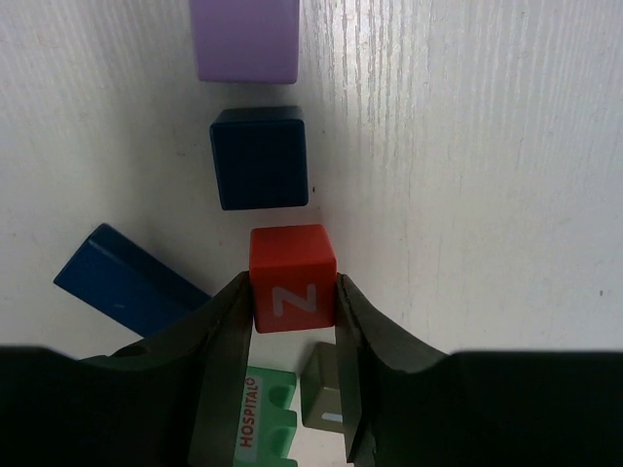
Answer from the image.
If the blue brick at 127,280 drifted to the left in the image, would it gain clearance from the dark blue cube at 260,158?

yes

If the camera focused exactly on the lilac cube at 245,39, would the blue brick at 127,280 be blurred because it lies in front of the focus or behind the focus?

behind the focus

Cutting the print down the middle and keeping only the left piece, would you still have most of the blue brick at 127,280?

yes

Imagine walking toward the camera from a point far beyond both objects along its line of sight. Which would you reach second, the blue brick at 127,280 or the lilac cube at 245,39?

the lilac cube

